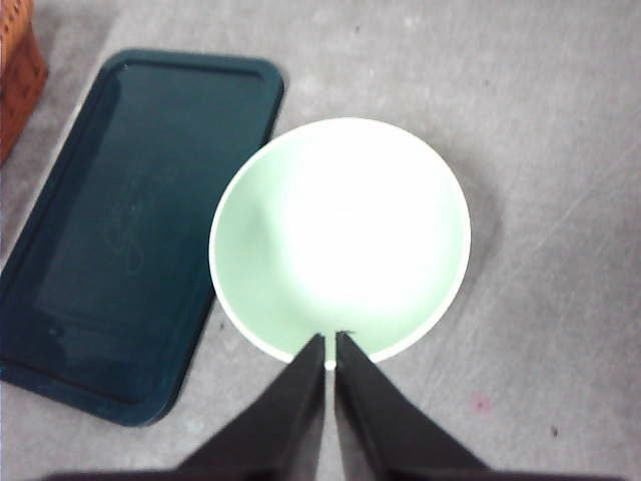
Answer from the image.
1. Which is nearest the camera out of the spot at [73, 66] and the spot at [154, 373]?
the spot at [154, 373]
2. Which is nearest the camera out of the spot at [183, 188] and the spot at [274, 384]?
the spot at [274, 384]
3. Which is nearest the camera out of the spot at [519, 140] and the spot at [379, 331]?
the spot at [379, 331]
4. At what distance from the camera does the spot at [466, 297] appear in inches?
10.4 inches
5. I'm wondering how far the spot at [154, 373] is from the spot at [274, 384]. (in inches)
8.5 inches
